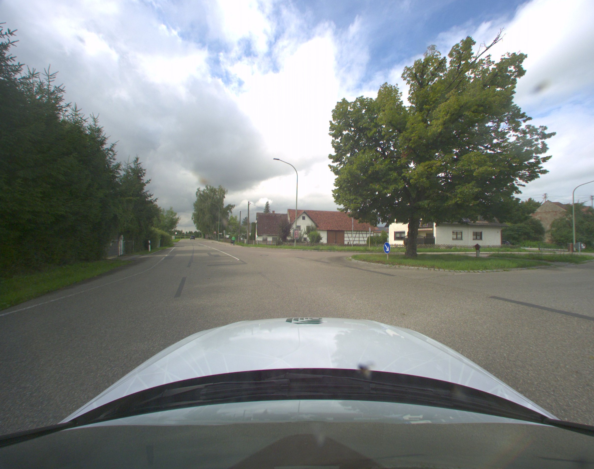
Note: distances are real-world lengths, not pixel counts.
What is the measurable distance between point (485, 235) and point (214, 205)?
70637mm

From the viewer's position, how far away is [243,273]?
8912 mm

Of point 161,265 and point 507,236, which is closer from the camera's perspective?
point 161,265

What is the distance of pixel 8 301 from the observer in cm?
538

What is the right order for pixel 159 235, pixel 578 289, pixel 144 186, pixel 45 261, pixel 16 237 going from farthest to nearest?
1. pixel 159 235
2. pixel 144 186
3. pixel 45 261
4. pixel 16 237
5. pixel 578 289

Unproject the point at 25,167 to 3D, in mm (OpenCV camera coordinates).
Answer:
(-8941, -2099, 7216)

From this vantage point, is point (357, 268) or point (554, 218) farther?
point (554, 218)

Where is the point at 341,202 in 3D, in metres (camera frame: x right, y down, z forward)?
(2.25, -1.67, 12.32)

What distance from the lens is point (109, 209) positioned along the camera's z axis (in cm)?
1396

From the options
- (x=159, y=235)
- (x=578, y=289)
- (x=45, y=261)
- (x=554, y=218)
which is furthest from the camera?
(x=554, y=218)

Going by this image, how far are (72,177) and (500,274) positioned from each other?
707 inches

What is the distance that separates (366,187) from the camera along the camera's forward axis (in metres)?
11.5

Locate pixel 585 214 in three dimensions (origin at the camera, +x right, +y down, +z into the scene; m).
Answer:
(45.03, -2.91, 35.19)

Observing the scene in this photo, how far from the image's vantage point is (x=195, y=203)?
77980 millimetres

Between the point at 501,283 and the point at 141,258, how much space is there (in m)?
20.5

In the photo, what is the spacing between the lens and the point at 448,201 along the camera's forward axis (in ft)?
35.2

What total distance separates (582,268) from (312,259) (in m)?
13.4

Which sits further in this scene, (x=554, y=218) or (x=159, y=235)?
(x=554, y=218)

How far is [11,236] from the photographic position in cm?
708

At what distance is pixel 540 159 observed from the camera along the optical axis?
945 centimetres

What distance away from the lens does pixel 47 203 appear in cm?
779

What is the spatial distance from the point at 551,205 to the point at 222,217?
79.9 metres

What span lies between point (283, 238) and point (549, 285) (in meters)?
30.0
